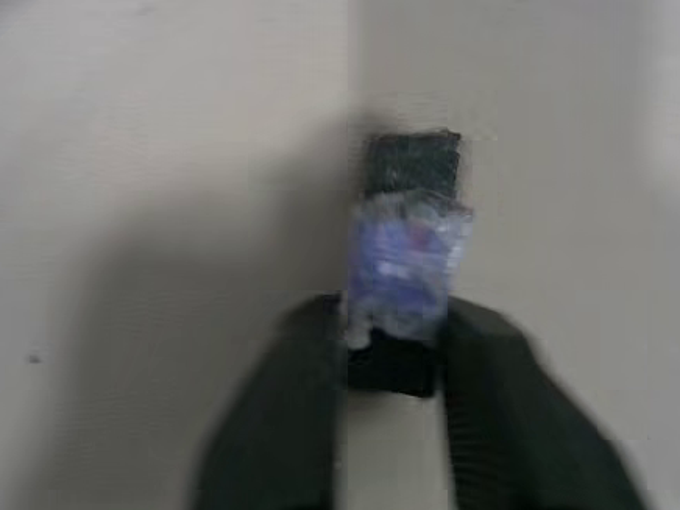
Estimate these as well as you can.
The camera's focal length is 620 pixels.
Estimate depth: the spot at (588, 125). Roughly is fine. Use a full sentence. The range from the camera to the spot at (588, 125) is 10cm.
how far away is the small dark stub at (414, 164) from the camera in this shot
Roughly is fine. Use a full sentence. In camera coordinates, the small dark stub at (414, 164) has a depth of 9cm.
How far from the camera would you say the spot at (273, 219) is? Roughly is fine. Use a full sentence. Looking through the camera, the spot at (273, 219) is about 10cm away.
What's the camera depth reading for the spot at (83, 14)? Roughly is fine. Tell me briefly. The camera depth at the spot at (83, 14) is 10cm.
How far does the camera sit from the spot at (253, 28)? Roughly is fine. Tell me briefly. The spot at (253, 28) is at a depth of 10cm.
